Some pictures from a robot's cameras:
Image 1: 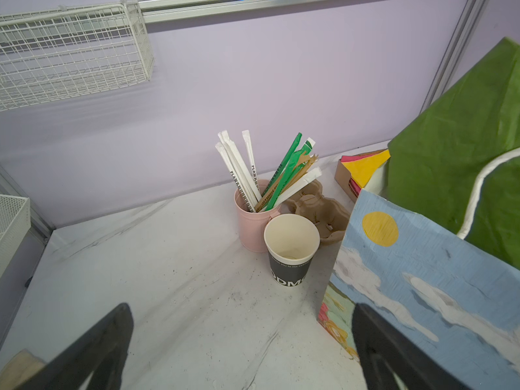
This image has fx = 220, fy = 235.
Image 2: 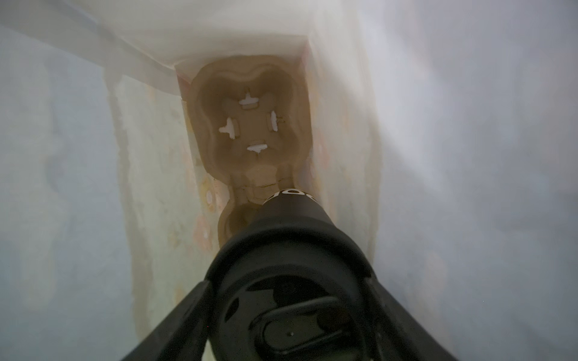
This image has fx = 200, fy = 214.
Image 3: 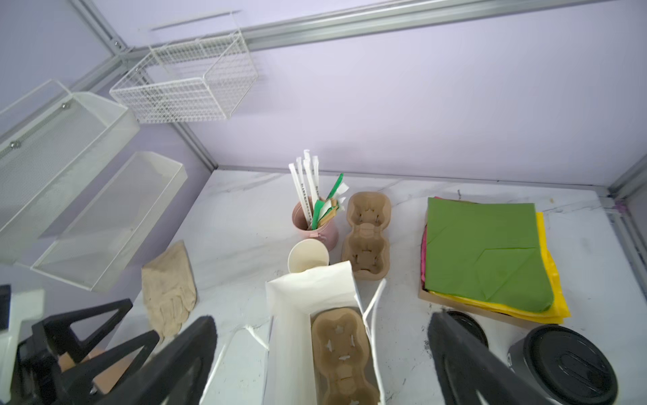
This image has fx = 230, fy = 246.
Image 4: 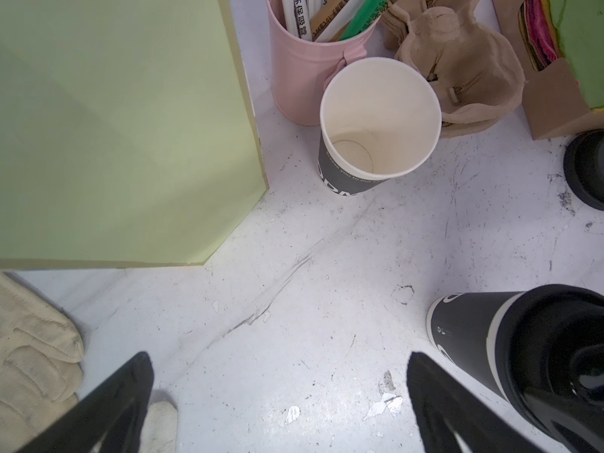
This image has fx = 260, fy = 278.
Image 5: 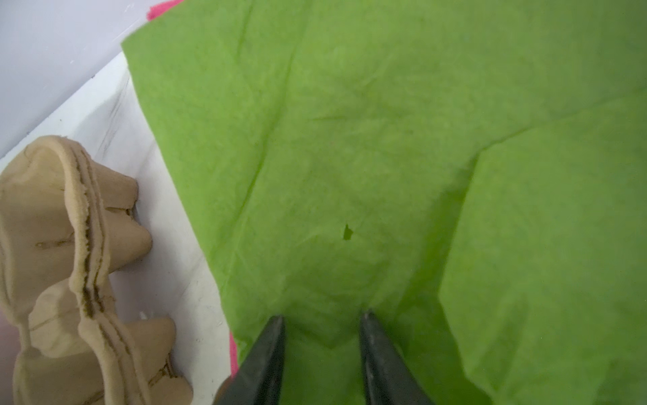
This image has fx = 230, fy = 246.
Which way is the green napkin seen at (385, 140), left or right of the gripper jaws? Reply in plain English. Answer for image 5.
It's right for the green napkin seen at (385, 140).
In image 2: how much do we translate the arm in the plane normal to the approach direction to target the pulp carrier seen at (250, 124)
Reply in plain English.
Adjust 3.5 cm to the left and 3.4 cm up.
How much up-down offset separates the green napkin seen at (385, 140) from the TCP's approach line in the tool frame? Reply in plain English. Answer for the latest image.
Should be 6.8 cm up.
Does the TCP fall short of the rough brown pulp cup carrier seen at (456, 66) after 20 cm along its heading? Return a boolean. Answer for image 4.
True
